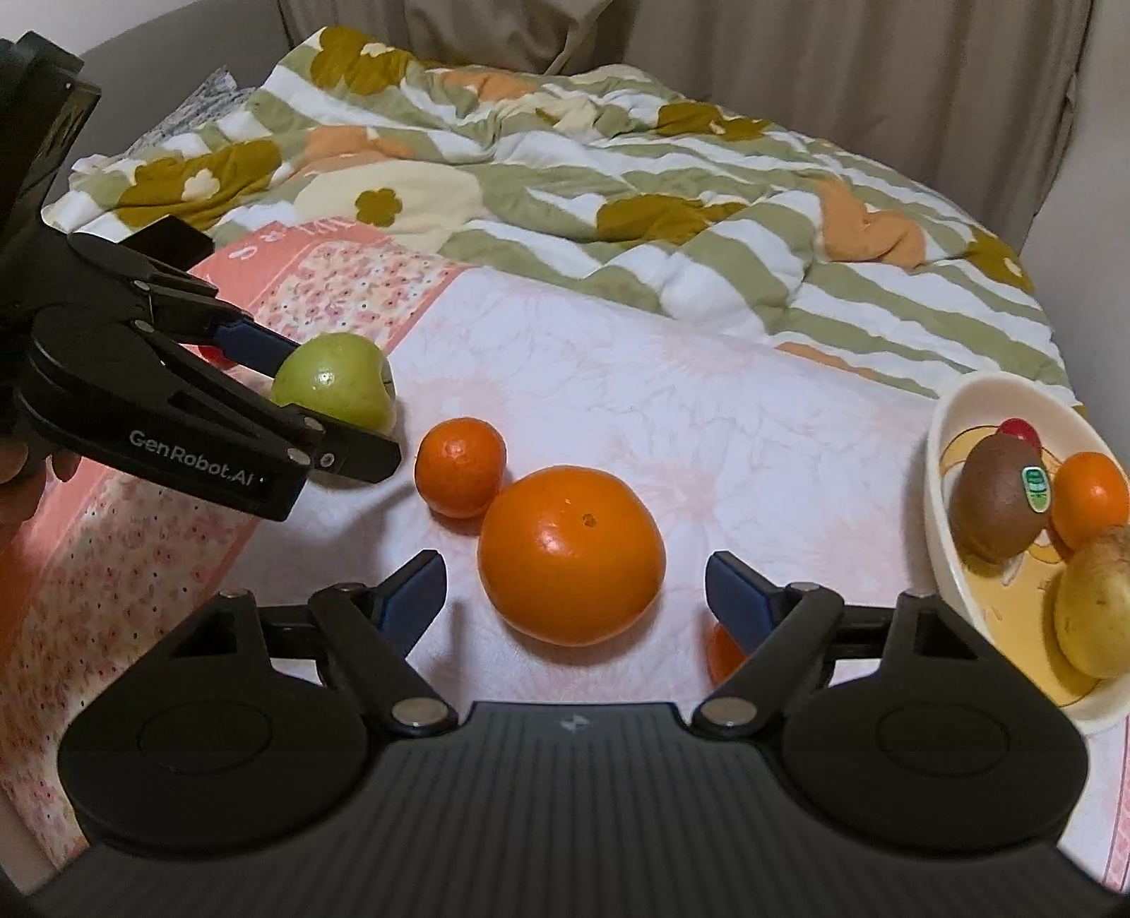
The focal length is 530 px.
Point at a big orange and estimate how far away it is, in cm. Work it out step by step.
Position in the image: (571, 549)
Endpoints: (488, 597), (650, 515)
Apparent span = √((650 − 488)² + (597 − 515)²) = 182 px
Real span ≈ 5.6 cm
Distance = focal length × real span ÷ apparent span = 530 × 5.6 ÷ 182 = 16.3 cm
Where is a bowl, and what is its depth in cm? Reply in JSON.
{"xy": [1006, 604], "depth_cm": 17.4}
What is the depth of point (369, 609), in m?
0.097
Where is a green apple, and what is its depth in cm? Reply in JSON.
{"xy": [339, 374], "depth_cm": 18.4}
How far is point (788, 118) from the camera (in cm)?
105.6
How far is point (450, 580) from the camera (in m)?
0.186
